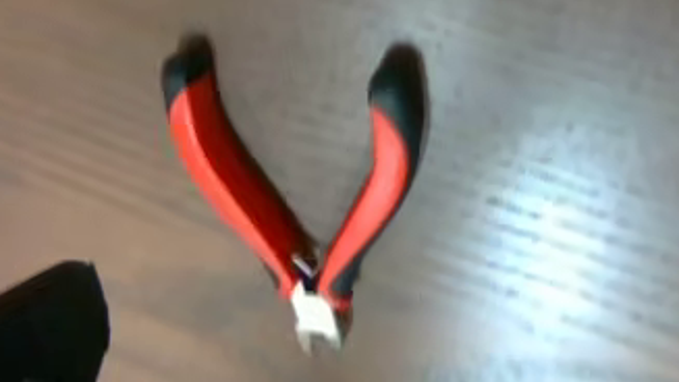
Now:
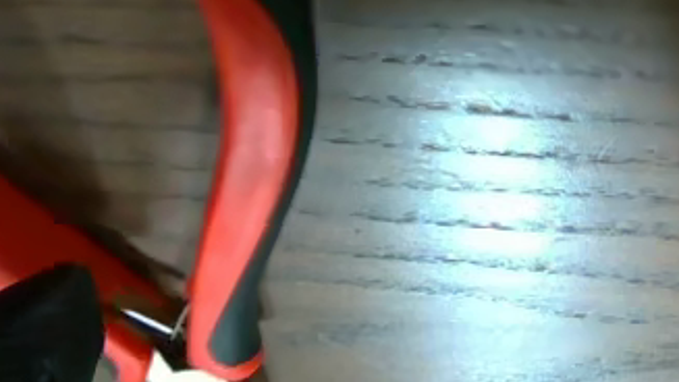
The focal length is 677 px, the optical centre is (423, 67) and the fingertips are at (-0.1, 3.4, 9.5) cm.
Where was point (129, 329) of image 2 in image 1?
[293, 266]
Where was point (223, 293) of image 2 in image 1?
[341, 262]
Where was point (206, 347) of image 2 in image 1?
[326, 287]
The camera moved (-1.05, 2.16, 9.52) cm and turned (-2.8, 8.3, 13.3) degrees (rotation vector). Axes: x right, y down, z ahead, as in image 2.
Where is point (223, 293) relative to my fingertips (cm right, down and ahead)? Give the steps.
Same point in image 1: (341, 262)
Lens distortion: small
With the camera's turn undone = (341, 262) rotated by (2.8, -8.3, -13.3) degrees = (286, 256)
Shift in x = 286 - 223 = 63 px
Pixels from centre = 286 - 423 = -137 px
Depth = (focal length · move right - pixels from centre · move ahead) / shift = (677 · (-1.05) - (-137) · 9.52) / 63 = (-710.85 - (-1304.24)) / 63 = 593.39 / 63 = 9.4 cm
Right of the camera = (x - centre x) · depth / focal length = (223 - 423) · 9.4 / 677 = -2.8 cm
Down from the camera = (y - centre y) · depth / focal length = (293 - 67) · 9.4 / 677 = 3.1 cm
Offset = (right, down, depth) - fingertips = (-2.8, 3.1, 9.4) - (-0.1, 3.4, 9.5) = (-2.7, -0.3, -0.1) cm
Would the fingertips close on that exact spot? maybe
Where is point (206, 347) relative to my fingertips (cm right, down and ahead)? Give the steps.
Same point in image 1: (326, 287)
Lens distortion: small
With the camera's turn undone = (326, 287) rotated by (2.8, -8.3, -13.3) degrees = (277, 284)
Shift in x = 277 - 206 = 71 px
Pixels from centre = 277 - 423 = -146 px
Depth = (focal length · move right - pixels from centre · move ahead) / shift = (677 · (-1.05) - (-146) · 9.52) / 71 = (-710.85 - (-1389.92)) / 71 = 679.07 / 71 = 9.6 cm
Right of the camera = (x - centre x) · depth / focal length = (206 - 423) · 9.6 / 677 = -3.1 cm
Down from the camera = (y - centre y) · depth / focal length = (347 - 67) · 9.6 / 677 = 4.0 cm
Offset = (right, down, depth) - fingertips = (-3.1, 4.0, 9.6) - (-0.1, 3.4, 9.5) = (-3.0, 0.6, 0.1) cm
Would the fingertips close on that exact spot? maybe
